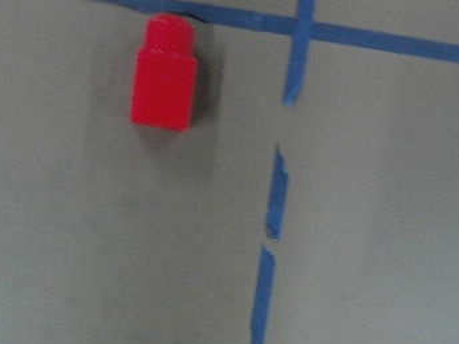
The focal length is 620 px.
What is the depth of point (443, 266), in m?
0.376
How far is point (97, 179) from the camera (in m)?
0.360
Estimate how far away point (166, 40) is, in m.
0.322
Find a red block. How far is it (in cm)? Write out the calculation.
Pixel: (165, 76)
Opposite edges: (159, 126), (173, 15)
Span in the image = sqrt((173 - 159)**2 + (126 - 15)**2) = 112 px
Real span ~ 5.8 cm
Depth = focal length * real span / span in the image = 620 * 5.8 / 112 = 32.1 cm
